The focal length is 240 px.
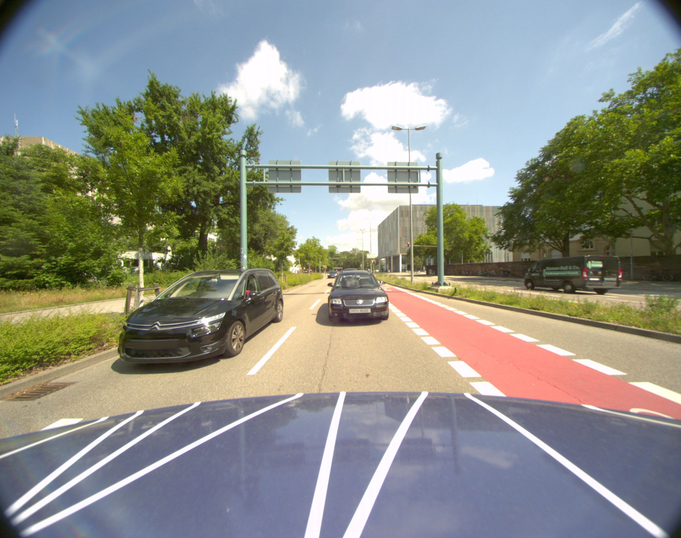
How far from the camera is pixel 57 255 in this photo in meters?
12.7

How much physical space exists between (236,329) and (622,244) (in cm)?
4319

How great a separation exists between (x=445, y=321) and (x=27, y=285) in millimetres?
18622

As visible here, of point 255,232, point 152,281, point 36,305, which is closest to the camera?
point 36,305

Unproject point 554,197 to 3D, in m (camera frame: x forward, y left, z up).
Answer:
(23.79, -21.12, 7.06)

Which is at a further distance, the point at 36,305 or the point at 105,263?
the point at 105,263

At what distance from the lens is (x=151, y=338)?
355 centimetres

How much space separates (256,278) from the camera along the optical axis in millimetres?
6177

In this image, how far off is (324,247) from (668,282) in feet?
226

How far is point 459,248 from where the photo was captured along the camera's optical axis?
180 ft

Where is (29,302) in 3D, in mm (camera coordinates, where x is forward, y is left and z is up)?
(9554, 12144, -1301)

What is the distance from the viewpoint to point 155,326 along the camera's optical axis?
374cm

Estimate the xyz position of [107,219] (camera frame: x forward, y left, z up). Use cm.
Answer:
(624, 594, 124)

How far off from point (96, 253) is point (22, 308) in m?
5.34

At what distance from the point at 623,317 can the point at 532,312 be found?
5.79 feet

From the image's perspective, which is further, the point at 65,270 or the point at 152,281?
the point at 152,281

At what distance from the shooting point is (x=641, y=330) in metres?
5.03

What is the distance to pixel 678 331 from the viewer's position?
4.47 metres

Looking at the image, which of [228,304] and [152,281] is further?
[152,281]

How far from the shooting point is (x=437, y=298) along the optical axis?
12.0 meters

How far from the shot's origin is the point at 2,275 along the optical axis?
11368 mm

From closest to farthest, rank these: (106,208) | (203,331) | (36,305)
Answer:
(203,331), (106,208), (36,305)

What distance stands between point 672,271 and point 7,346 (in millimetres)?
36126
